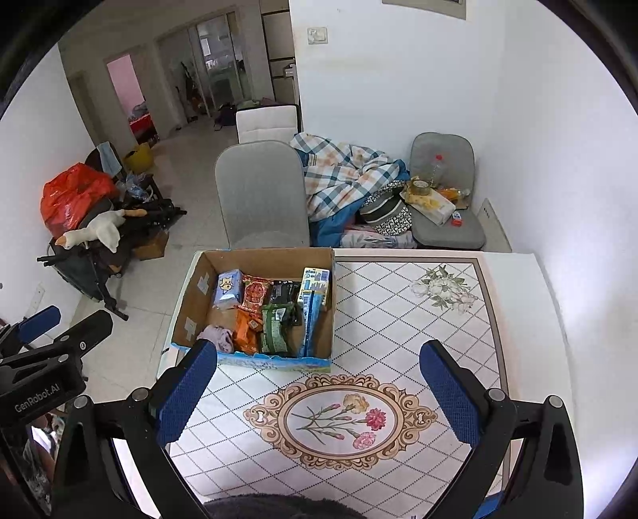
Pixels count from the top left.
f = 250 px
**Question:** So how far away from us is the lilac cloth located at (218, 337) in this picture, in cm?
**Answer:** 50.2 cm

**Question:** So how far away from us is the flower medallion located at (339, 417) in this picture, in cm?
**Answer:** 44.6 cm

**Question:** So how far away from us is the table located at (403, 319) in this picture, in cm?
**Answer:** 55.8 cm

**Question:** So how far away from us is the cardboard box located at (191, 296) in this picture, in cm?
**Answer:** 53.9 cm

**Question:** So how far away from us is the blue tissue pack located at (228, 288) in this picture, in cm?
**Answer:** 59.9 cm

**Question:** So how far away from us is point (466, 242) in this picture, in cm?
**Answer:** 105.2 cm

